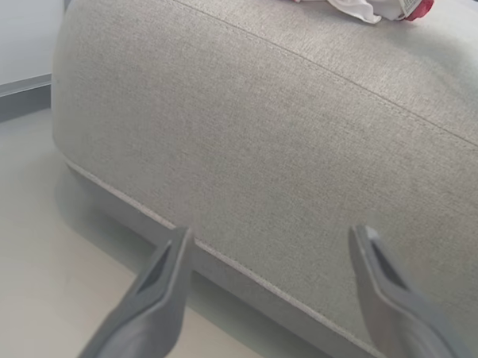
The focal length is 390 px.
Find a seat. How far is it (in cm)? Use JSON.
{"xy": [325, 129], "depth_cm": 30.6}
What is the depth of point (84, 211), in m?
0.549
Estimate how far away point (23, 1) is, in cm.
57.4
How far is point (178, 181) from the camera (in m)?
0.385
